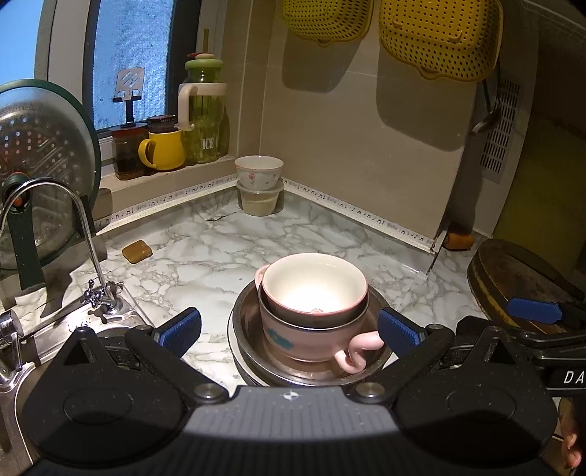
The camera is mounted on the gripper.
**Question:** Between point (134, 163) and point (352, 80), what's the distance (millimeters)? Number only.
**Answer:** 471

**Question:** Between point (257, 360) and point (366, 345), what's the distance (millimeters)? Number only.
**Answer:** 109

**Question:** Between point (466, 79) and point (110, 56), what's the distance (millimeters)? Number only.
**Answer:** 684

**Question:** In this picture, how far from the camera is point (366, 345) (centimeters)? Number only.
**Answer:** 24.0

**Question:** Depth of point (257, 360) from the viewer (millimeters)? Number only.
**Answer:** 261

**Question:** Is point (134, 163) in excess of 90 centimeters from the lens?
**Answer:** No.

